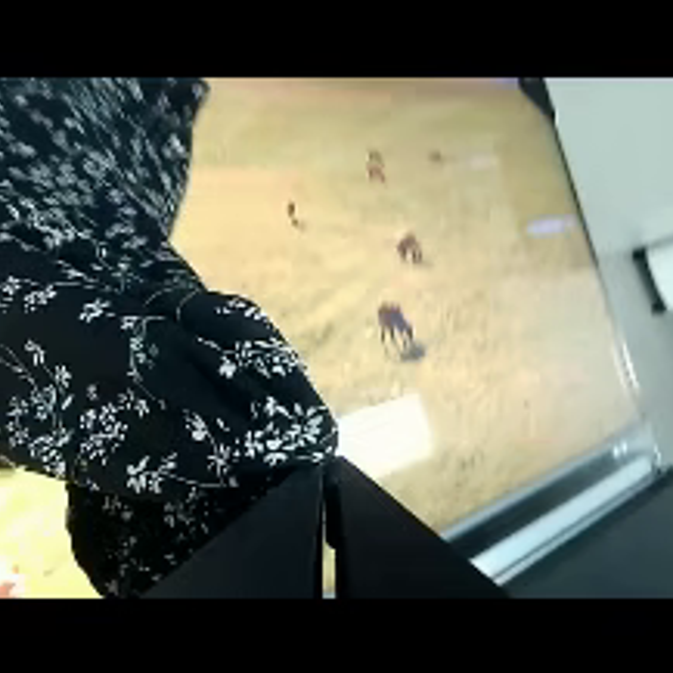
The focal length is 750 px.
Input: The point at (x=373, y=466) or the point at (x=516, y=519), farther from camera?
Output: the point at (x=516, y=519)
Input: Give an estimate of the distance between the point at (x=457, y=531) and the point at (x=255, y=237).
Output: about 36.9 cm
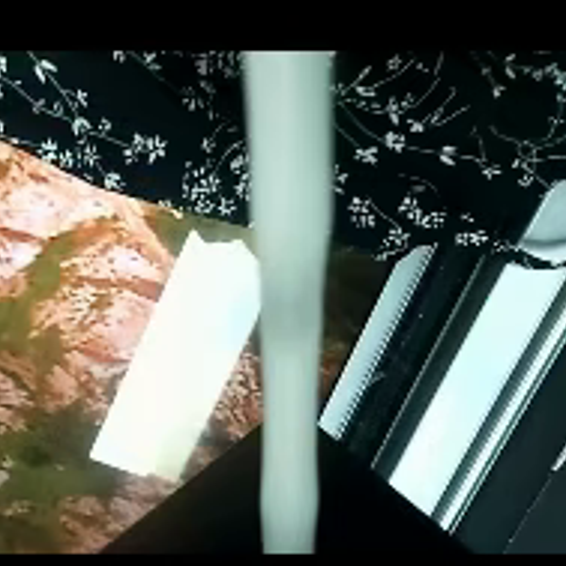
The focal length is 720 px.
Input: The point at (x=516, y=112) or the point at (x=25, y=163), farther from camera?
Output: the point at (x=25, y=163)
Input: Give an estimate of the distance between the point at (x=52, y=312) and the point at (x=492, y=378).
Output: about 18.7 cm
